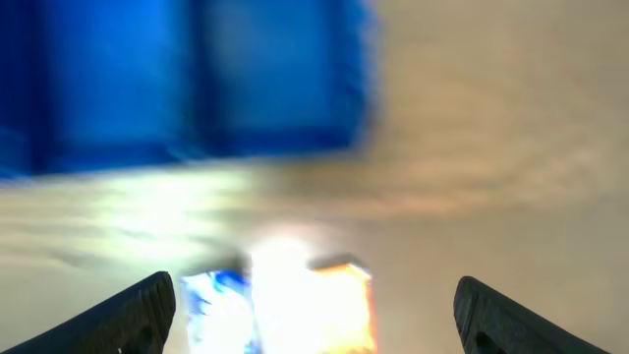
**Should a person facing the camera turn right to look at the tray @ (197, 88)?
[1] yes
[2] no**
[1] yes

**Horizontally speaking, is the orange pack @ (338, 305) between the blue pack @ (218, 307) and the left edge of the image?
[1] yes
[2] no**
[2] no

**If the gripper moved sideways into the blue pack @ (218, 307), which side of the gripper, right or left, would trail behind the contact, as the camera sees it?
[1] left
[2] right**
[2] right

